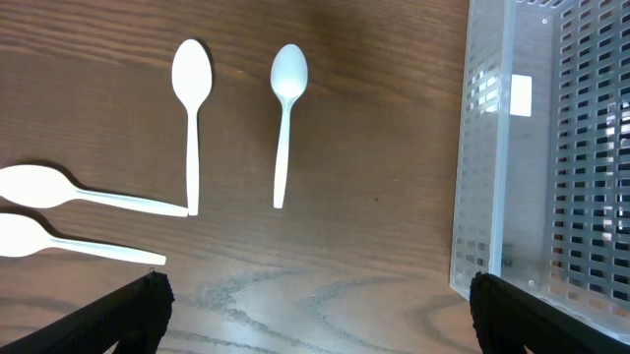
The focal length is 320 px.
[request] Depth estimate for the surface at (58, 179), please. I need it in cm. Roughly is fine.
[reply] 30 cm
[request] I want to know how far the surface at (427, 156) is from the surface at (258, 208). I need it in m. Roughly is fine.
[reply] 0.18 m
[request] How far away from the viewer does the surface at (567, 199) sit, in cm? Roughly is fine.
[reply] 33 cm
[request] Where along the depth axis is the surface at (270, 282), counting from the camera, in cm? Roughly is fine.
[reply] 31 cm
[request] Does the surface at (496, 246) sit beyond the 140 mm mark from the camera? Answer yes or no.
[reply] Yes
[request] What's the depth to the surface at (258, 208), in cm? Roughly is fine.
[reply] 32 cm
